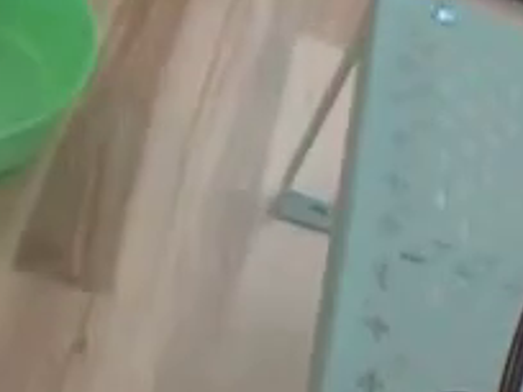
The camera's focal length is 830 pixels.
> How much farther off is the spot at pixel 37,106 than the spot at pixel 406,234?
6.3 inches
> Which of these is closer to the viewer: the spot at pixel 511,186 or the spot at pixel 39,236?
The spot at pixel 511,186
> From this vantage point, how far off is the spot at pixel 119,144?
15.3 inches
